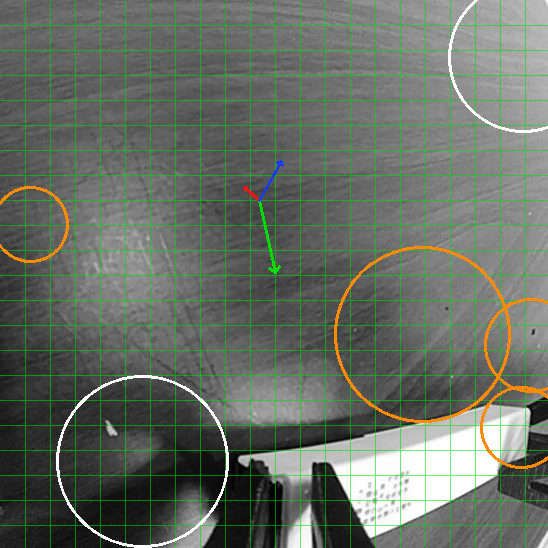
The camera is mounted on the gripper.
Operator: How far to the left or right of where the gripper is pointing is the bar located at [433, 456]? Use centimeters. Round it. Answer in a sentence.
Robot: Centering the tool tip on the bar located at [433, 456] calls for a sideways translation of 5 centimetres to the right.
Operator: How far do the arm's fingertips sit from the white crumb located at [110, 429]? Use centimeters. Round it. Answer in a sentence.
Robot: The gap between the jaw tips and the white crumb located at [110, 429] is about 5 centimetres.
